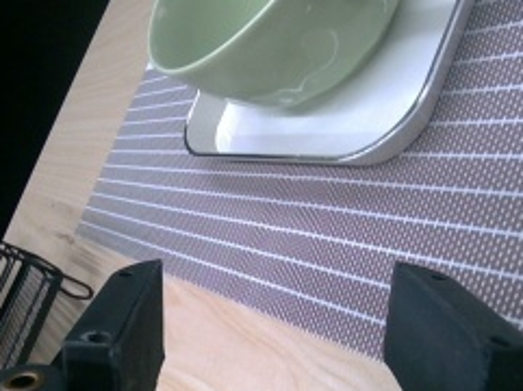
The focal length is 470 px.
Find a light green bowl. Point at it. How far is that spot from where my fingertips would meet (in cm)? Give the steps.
Where the fingertips would meet: at (266, 288), depth ≈ 11.2 cm
Light green bowl: at (259, 51), depth ≈ 17.0 cm
Ahead = object depth − fingertip depth = 17.0 − 11.2 = 5.8 cm
Right of the fingertips ≈ 0.2 cm
Down from the fingertips ≈ -8.2 cm
Straight-line distance = √(ahead² + right² + down²) = √(5.8² + 0.2² + (-8.2)²) = 10.0 cm
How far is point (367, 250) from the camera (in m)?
0.177
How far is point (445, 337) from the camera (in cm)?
8.0
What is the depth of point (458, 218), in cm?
15.5
